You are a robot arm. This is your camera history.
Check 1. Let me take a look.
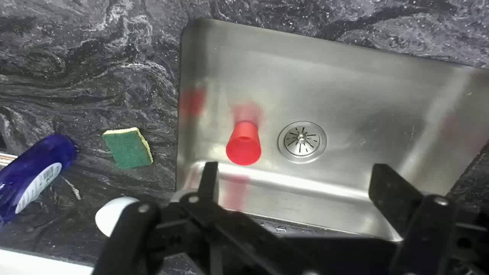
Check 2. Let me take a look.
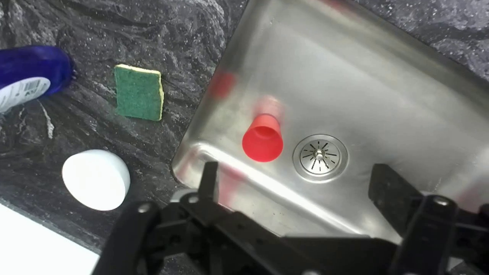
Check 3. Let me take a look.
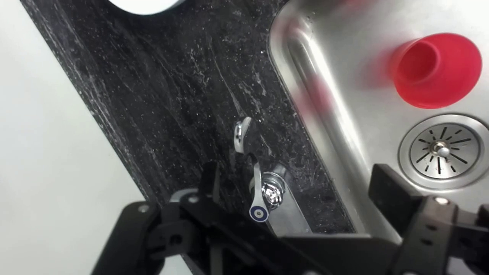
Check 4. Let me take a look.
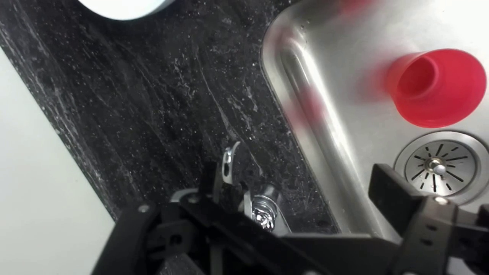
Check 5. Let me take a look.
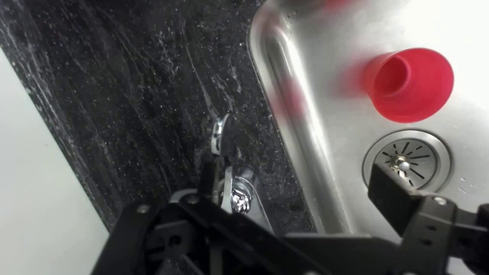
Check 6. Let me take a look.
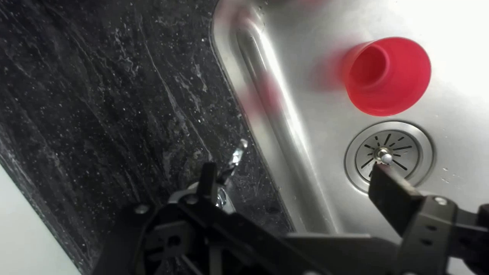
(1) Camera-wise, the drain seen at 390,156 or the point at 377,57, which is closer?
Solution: The point at 377,57.
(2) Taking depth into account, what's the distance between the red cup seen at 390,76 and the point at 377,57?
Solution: 2.8 cm.
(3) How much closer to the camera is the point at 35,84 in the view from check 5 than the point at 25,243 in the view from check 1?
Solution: 53.4 cm.
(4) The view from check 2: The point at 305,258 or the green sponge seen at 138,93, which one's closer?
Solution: The point at 305,258.
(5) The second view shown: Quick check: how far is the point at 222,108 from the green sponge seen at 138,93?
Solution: 19.6 cm.
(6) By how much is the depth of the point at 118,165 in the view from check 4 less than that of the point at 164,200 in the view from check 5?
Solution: 4.6 cm.
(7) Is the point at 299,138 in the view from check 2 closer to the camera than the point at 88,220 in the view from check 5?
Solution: No.
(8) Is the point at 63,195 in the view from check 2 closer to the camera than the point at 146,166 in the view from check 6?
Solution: No.
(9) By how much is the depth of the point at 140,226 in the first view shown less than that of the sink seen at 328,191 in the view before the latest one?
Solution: 30.9 cm.
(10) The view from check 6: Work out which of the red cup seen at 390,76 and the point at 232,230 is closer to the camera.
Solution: The point at 232,230.
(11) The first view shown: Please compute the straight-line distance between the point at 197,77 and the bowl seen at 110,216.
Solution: 35.0 cm.
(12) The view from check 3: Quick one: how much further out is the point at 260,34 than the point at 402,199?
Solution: 14.0 cm.
